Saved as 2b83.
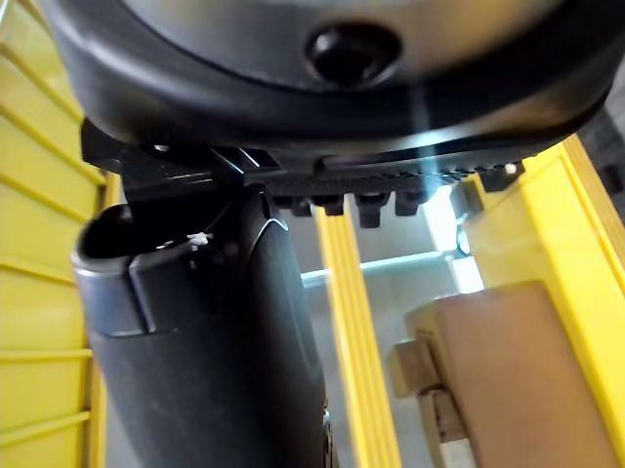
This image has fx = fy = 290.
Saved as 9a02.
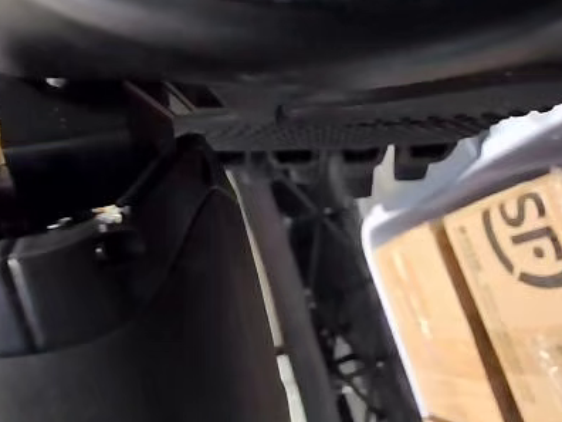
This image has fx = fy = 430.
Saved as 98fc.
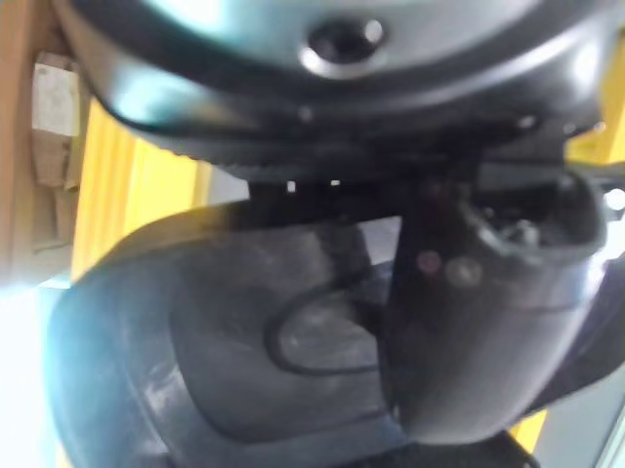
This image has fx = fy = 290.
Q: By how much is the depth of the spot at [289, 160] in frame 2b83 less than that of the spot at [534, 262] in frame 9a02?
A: 264 mm
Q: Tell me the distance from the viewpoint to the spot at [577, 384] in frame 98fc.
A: 147 mm
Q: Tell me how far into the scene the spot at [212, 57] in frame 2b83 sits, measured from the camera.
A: 50 mm
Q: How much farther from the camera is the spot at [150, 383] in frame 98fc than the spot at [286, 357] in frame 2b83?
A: 23 mm
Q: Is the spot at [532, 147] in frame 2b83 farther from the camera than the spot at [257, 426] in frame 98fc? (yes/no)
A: No
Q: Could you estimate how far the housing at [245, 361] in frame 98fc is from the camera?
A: 92 mm
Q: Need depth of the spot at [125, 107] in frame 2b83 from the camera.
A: 57 mm
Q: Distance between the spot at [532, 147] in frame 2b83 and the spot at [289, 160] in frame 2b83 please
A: 55 mm
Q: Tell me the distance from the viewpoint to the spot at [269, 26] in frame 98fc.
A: 40 mm
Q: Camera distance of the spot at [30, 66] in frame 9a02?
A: 60 mm
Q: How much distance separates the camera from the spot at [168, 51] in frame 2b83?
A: 50 mm
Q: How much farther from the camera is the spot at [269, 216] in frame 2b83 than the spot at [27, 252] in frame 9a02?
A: 25 mm
